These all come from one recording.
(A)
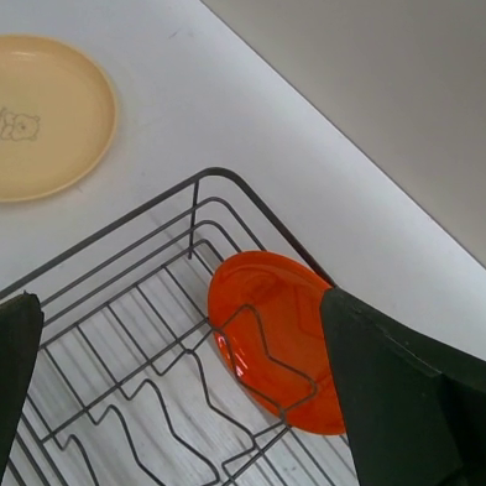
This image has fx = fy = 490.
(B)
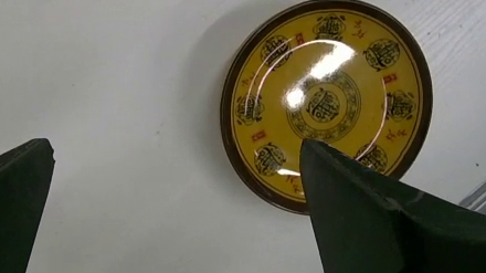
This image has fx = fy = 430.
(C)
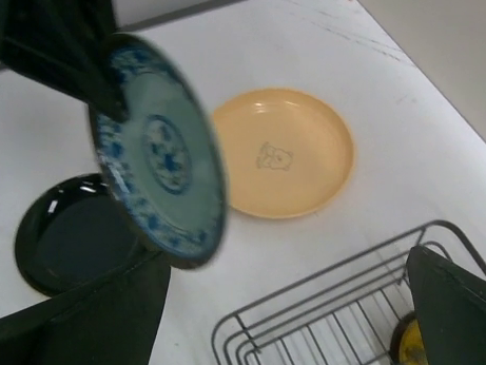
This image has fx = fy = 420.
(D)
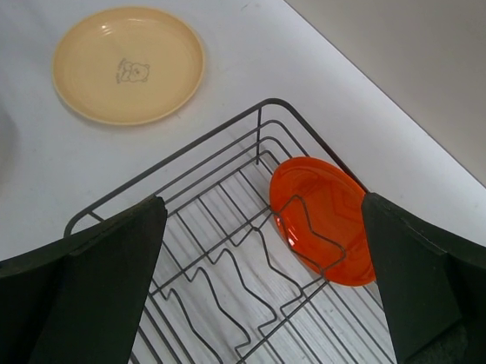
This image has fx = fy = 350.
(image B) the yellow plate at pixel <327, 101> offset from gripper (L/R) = 4 in to the right.
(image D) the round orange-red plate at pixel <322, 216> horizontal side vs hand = Right.
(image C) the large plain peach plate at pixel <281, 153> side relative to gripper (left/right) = Left.
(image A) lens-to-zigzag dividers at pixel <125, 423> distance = 15 in.
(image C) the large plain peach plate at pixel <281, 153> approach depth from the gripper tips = 13 in.
